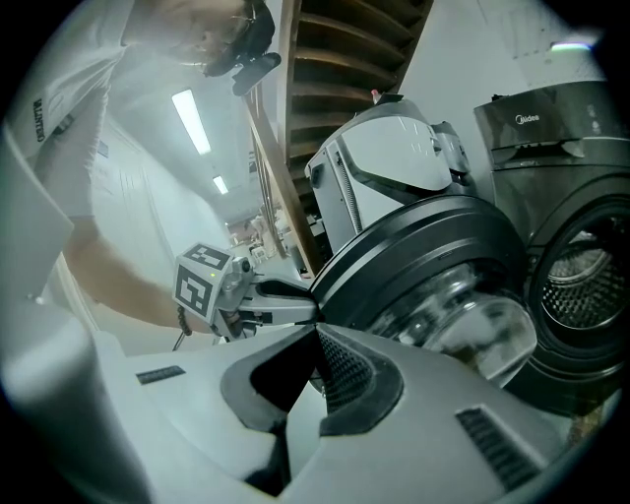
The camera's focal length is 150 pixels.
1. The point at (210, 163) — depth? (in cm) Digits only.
228
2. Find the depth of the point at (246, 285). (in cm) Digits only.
19
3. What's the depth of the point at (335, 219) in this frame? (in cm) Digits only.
81
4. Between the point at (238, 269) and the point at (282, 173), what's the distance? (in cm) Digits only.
132
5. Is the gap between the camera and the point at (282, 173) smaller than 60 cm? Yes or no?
No.
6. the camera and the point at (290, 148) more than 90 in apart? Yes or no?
No.
